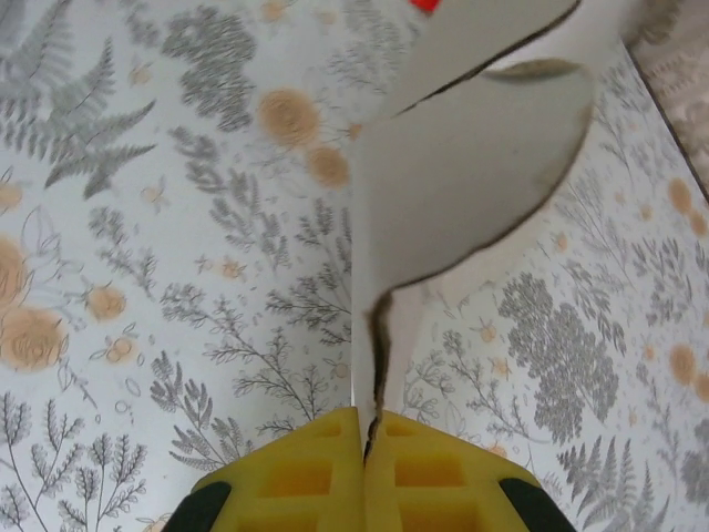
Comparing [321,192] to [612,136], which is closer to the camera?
[321,192]

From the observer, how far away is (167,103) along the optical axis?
10.36 inches

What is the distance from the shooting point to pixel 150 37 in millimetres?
264

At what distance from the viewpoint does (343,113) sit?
1.026 ft

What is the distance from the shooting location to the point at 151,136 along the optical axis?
25.7 cm

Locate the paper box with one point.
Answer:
(465,166)

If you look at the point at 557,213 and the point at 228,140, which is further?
the point at 557,213

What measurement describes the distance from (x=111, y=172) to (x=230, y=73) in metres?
0.10

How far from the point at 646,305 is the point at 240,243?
0.39 metres

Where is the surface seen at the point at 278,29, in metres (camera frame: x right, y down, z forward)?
(-0.055, -0.165, 0.301)

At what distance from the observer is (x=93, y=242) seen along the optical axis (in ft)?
0.78

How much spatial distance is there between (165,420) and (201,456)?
0.094 feet

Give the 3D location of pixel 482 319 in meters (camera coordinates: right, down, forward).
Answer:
(0.097, 0.042, 0.338)

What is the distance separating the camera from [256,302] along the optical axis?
0.883 ft

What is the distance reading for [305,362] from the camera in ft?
0.91

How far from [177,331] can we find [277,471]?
0.20 metres

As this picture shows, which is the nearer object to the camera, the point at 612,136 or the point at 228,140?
the point at 228,140

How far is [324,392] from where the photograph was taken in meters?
0.28
